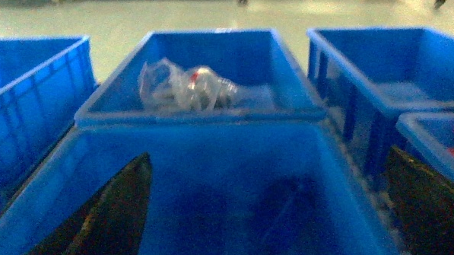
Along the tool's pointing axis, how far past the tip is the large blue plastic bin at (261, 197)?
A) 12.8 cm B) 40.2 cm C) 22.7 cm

C

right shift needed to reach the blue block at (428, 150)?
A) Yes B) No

A

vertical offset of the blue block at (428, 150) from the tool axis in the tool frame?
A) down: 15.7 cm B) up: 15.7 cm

A

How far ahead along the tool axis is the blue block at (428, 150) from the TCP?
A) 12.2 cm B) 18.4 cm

B

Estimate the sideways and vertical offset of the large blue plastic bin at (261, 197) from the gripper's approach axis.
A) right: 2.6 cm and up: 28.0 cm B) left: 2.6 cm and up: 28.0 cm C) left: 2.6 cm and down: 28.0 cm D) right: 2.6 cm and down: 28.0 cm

D

